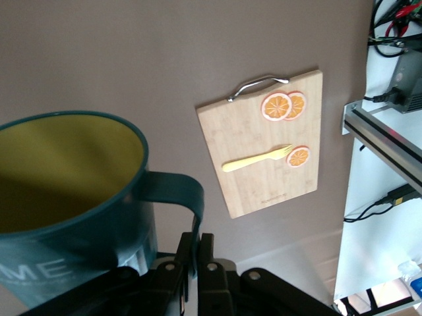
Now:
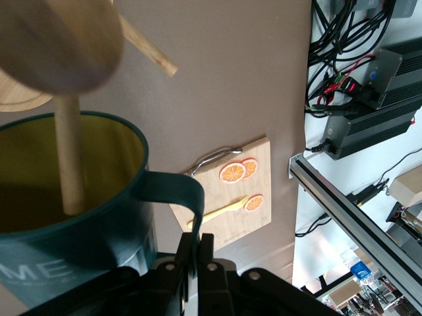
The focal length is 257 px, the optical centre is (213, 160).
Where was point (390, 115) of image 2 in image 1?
out of view
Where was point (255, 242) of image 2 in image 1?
[296, 216]
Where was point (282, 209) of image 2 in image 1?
[331, 177]
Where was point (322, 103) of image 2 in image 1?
[391, 35]
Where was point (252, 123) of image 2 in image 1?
[304, 47]
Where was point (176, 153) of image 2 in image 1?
[216, 71]
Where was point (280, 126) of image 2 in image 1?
[336, 59]
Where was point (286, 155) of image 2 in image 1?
[340, 101]
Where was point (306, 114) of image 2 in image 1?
[370, 49]
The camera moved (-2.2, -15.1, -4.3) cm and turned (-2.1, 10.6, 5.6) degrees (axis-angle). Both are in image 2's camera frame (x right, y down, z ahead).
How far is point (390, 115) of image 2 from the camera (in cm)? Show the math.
Same point in image 1: out of view, so can't triangulate
Depth ≈ 59.7 cm
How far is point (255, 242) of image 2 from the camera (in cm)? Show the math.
Same point in image 1: (296, 216)
Lens distortion: small
Without the rotation = (296, 216) rotated by (2.1, -10.6, -5.6) degrees = (250, 198)
Disparity in y = 198 - 242 = -44 px
Pixels from centre = 198 - 160 = 38 px
Depth = (focal length × move down - pixels from centre × move ahead) / disparity = (257 × (-15.1) - 38 × (-4.3)) / (-44) = (-3880.7 - (-163.4)) / (-44) = -3717.3 / (-44) = 84.5 cm
